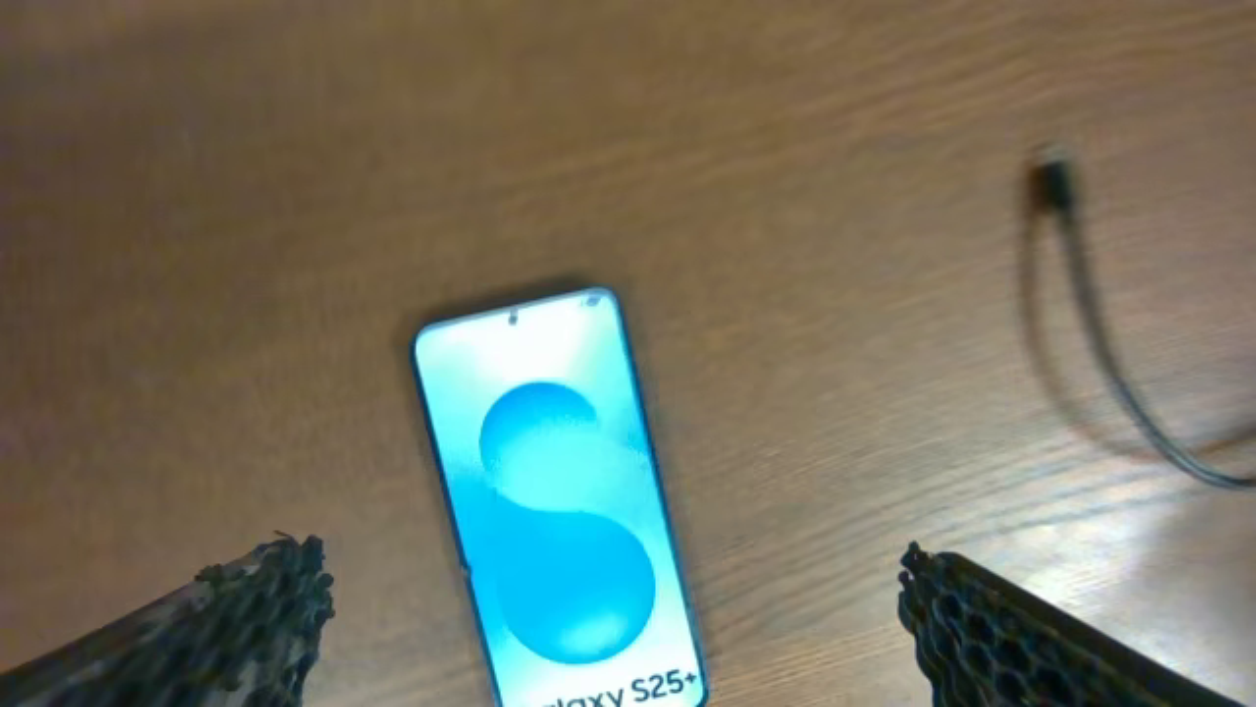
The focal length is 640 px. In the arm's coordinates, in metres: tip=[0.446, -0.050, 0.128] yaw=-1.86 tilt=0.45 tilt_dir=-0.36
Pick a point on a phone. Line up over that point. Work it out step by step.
Phone: at (542, 448)
Going straight down, the gripper lands at: (612, 447)
Error right in the picture ≈ -0.025 m
Error up in the picture ≈ -0.001 m
Picture right, in the arm's axes = (cos(yaw), sin(yaw)) = (cos(-1.86), sin(-1.86)) = (-0.285, -0.958)
Picture up, in the arm's axes = (-sin(yaw), cos(yaw)) = (0.958, -0.285)
Move = error right × picture right + error up × picture up = -0.025 × (-0.285, -0.958) + (-0.001) × (0.958, -0.285) = (0.006, 0.024) m
Goal = tip + move = (0.446, -0.050) + (0.006, 0.024) = (0.452, -0.026) m
Length of the move = √(0.006² + 0.024²) = 0.025 m
Lined up before the move (within 0.02 m)? 0.025 ≥ 0.02, so no
